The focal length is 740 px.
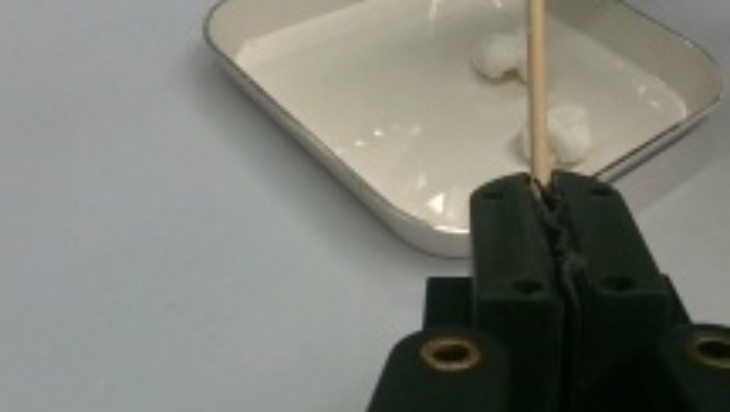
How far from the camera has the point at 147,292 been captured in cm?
21.0

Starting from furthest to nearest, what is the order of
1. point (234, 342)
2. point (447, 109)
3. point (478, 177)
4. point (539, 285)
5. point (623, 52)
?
point (623, 52), point (447, 109), point (478, 177), point (234, 342), point (539, 285)

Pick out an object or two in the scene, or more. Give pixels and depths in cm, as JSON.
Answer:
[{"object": "tray", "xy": [312, 96], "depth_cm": 27.0}]

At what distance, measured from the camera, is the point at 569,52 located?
0.961 feet

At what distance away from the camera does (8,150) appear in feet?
0.824

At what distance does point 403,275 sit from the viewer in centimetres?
21.4

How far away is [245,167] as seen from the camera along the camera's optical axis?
0.809 ft

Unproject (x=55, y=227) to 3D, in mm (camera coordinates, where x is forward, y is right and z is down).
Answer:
(227, -88, 6)

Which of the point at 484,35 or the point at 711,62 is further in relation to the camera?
the point at 484,35

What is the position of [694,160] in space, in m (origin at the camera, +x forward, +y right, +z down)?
(0.249, 0.118, -0.016)

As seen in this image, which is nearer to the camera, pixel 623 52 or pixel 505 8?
pixel 623 52

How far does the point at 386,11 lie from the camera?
12.25 inches

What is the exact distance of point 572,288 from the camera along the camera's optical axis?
79 mm

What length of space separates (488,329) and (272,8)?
23.9cm

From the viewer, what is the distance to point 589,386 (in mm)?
75

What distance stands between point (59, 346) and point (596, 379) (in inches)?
6.31

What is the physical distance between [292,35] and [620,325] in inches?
9.57

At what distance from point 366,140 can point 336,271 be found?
0.188 feet
